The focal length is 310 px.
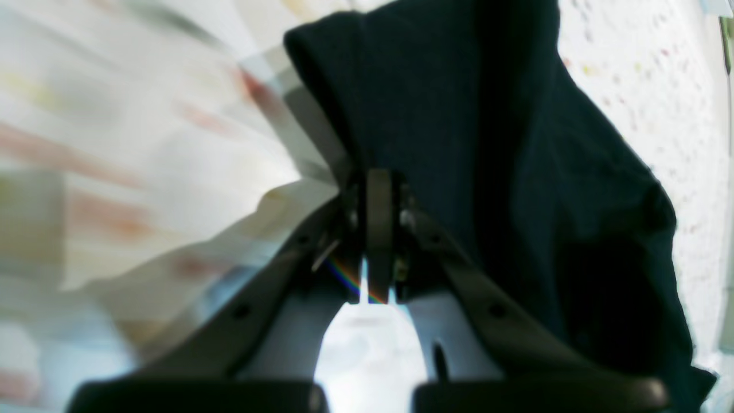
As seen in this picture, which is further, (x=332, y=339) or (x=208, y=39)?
(x=332, y=339)

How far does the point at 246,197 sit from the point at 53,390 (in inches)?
2.73

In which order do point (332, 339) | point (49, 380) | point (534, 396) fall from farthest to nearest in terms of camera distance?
point (332, 339) → point (49, 380) → point (534, 396)

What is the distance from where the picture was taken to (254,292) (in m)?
0.067

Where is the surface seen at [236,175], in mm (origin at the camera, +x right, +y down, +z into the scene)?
(-43, -11, 99)

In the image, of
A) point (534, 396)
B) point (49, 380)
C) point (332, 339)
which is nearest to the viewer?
point (534, 396)

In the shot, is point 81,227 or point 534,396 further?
point 81,227

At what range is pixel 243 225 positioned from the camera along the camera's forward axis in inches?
3.97

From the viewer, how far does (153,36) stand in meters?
0.087

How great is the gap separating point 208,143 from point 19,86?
0.140ft

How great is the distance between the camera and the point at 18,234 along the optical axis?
0.074 metres

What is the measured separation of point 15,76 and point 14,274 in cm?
4.8

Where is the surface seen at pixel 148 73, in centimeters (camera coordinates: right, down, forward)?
(-6.3, -3.8, 8.6)

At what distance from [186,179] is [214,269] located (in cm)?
2.9

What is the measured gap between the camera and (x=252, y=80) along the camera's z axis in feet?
0.332

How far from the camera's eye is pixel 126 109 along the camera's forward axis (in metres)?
0.084

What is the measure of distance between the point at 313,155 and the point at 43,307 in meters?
0.084

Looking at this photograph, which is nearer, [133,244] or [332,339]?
[133,244]

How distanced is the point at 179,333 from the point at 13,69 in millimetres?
80

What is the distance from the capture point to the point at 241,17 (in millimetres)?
100

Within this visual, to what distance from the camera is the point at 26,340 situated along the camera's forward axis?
0.248 feet

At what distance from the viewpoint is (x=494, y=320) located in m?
0.060

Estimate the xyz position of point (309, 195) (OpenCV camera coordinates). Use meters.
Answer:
(-0.023, -0.005, 0.113)
